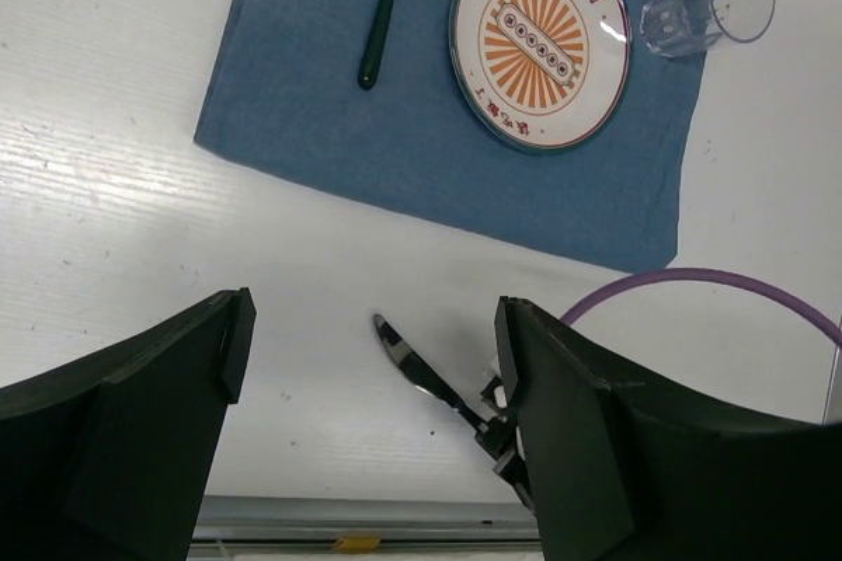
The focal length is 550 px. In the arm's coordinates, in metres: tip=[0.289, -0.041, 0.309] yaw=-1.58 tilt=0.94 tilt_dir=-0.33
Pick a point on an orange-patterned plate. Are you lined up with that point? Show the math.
Orange-patterned plate: pixel (538, 25)
Spot straight below the gripper: (236, 261)
Error right in the picture ~ 0.268 m
Error up in the picture ~ 0.216 m
Picture right, in the arm's axes = (cos(yaw), sin(yaw)) = (cos(-1.58), sin(-1.58)) = (-0.009, -1.000)
Picture up, in the arm's axes = (-sin(yaw), cos(yaw)) = (1.000, -0.009)
Move = error right * picture right + error up * picture up = 0.268 * (-0.009, -1.000) + 0.216 * (1.000, -0.009) = (0.214, -0.270) m
Target = tip + move = (0.289, -0.041) + (0.214, -0.270) = (0.503, -0.311) m
Distance to move = sqrt(0.214**2 + (-0.270)**2) = 0.345 m
Lined up (within 0.02 m)? 0.345 >= 0.02, so no
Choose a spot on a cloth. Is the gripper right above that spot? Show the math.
Cloth: pixel (403, 147)
Spot straight below the gripper: (236, 261)
Error right in the picture ~ 0.135 m
Error up in the picture ~ 0.095 m
Picture right, in the arm's axes = (cos(yaw), sin(yaw)) = (cos(-1.58), sin(-1.58)) = (-0.009, -1.000)
Picture up, in the arm's axes = (-sin(yaw), cos(yaw)) = (1.000, -0.009)
Move = error right * picture right + error up * picture up = 0.135 * (-0.009, -1.000) + 0.095 * (1.000, -0.009) = (0.094, -0.136) m
Target = tip + move = (0.289, -0.041) + (0.094, -0.136) = (0.383, -0.177) m
Distance to move = sqrt(0.094**2 + (-0.136)**2) = 0.165 m
Lined up (within 0.02 m)? 0.165 >= 0.02, so no
